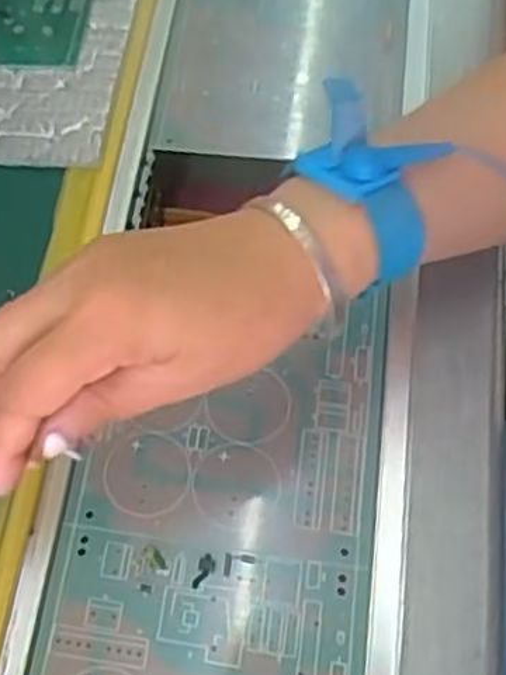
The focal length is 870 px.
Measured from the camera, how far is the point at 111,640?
333 millimetres

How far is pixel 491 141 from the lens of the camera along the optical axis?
0.356m

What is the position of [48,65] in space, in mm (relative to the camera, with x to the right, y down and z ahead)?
(-104, -139, 434)

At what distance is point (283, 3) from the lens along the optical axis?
47.7 cm

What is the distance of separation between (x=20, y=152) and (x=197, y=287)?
18.2 centimetres

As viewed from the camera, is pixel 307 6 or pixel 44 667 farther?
pixel 307 6

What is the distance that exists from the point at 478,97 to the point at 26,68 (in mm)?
225

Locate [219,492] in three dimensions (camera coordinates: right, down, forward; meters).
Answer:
(-0.014, 0.063, 0.358)

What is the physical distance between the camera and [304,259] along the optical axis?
0.956 feet

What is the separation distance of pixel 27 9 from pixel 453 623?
360 millimetres

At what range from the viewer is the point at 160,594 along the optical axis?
340mm

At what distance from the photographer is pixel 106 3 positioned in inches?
17.87

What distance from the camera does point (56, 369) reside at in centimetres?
26.4

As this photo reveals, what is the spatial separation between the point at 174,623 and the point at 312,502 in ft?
0.237

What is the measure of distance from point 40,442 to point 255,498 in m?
0.107

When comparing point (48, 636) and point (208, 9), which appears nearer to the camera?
point (48, 636)

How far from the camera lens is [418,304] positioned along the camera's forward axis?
1.218ft

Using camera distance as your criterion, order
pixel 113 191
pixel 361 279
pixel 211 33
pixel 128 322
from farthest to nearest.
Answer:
pixel 211 33 > pixel 113 191 > pixel 361 279 > pixel 128 322

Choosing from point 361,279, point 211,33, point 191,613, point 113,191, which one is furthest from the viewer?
point 211,33

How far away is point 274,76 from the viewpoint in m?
0.453

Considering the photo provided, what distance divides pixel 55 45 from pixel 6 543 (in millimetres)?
253

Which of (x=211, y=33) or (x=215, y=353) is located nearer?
(x=215, y=353)

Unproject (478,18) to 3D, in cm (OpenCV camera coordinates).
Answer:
(12.0, -17.0, 47.3)
